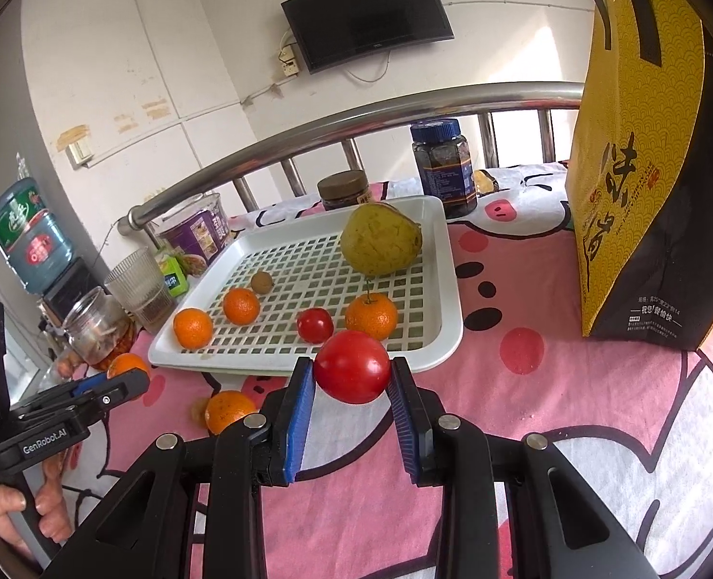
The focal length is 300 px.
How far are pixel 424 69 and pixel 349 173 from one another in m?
1.230

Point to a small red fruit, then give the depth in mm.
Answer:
(353, 366), 104 mm

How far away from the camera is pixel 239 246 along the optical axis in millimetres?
426

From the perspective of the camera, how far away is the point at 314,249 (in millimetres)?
371

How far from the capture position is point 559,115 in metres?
1.095

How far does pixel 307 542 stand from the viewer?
0.125 m

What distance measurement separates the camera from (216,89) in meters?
1.195

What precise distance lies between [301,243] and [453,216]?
206 millimetres

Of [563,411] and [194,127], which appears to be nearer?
[563,411]

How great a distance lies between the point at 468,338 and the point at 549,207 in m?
0.238

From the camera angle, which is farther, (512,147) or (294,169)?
(512,147)

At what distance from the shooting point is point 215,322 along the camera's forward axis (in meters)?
0.312

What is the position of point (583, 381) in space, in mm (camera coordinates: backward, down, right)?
(-148, 62, 153)

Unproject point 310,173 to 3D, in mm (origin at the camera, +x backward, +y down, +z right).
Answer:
(-1642, -689, -270)

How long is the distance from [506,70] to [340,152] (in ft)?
3.384

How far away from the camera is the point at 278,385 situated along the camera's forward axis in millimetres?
231

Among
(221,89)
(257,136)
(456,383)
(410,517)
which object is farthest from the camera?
(257,136)

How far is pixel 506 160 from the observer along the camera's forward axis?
53.49 inches
